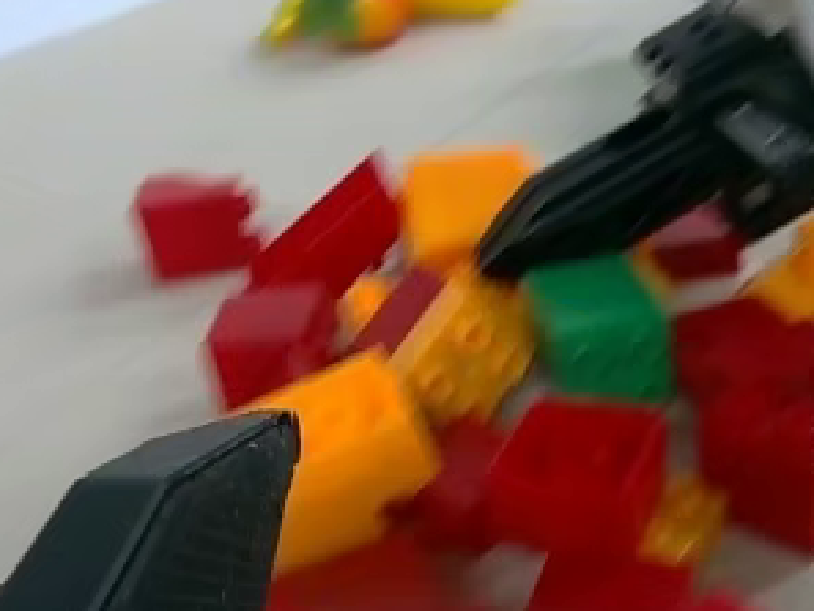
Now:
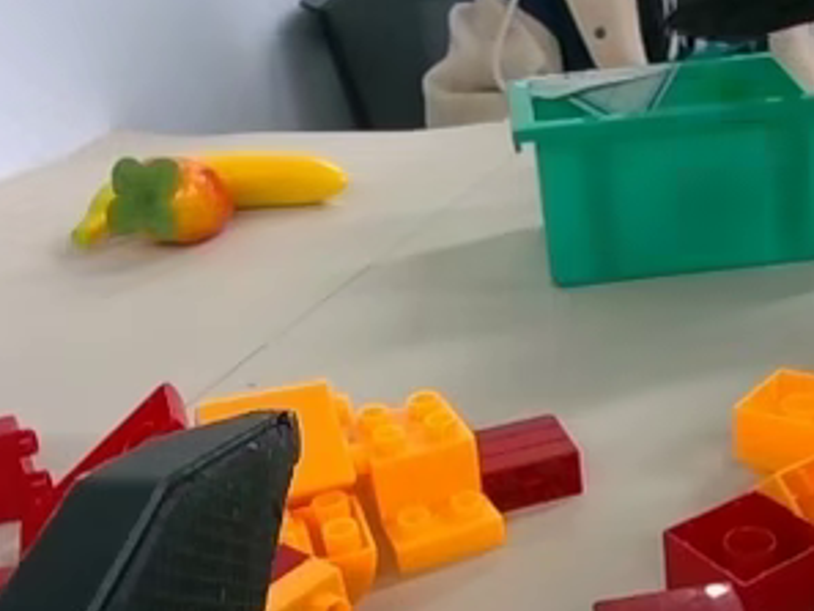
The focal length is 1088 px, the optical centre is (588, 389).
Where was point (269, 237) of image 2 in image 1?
[446, 41]
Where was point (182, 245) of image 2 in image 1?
[365, 47]
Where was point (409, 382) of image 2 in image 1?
hidden
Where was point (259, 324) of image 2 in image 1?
[439, 120]
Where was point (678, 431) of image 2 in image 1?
out of view
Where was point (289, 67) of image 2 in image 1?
out of view
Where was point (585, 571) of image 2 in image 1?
hidden
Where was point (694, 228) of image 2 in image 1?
out of view
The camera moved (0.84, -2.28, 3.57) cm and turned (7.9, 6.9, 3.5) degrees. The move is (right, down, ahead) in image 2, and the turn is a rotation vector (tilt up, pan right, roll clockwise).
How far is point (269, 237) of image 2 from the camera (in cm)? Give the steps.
In image 1: (446, 41)
Lens distortion: small
Corrected for the turn = (446, 41) rotated by (-7.9, -6.9, -3.5) degrees = (300, 207)
Parallax in x = 300 - 269 = 31 px
Pixels from centre = 300 - 588 = -288 px
Depth = (focal length × move right - pixels from centre × move ahead) / parallax = (1088 × 0.84 - (-288) × 3.57) / 31 = (913.92 - (-1028.16)) / 31 = 1942.08 / 31 = 62.6 cm
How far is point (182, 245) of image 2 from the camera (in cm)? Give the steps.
In image 1: (365, 47)
Lens distortion: small
Corrected for the turn = (365, 47) rotated by (-7.9, -6.9, -3.5) degrees = (218, 216)
Parallax in x = 218 - 182 = 36 px
Pixels from centre = 218 - 588 = -370 px
Depth = (focal length × move right - pixels from centre × move ahead) / parallax = (1088 × 0.84 - (-370) × 3.57) / 36 = (913.92 - (-1320.9)) / 36 = 2234.82 / 36 = 62.1 cm
